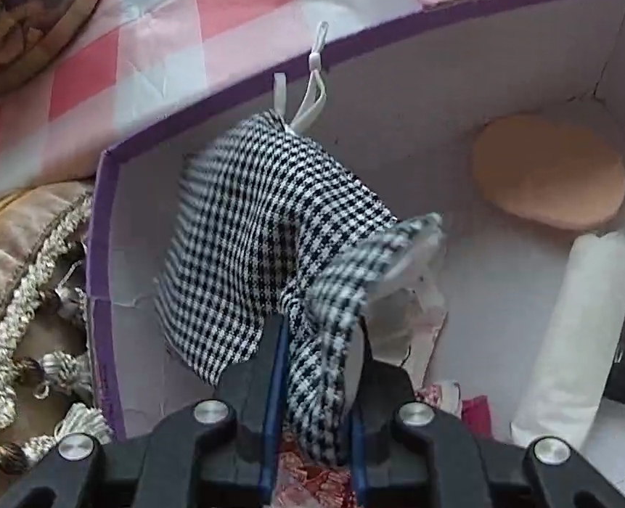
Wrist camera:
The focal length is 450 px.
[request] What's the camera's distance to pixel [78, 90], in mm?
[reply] about 234 mm
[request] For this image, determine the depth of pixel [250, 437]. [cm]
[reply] about 7.5 cm
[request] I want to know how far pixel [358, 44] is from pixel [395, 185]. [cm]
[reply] about 10.9 cm
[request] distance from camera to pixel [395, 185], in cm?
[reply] about 27.2 cm
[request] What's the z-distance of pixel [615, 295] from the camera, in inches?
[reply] about 7.6 in
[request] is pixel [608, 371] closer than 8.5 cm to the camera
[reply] no
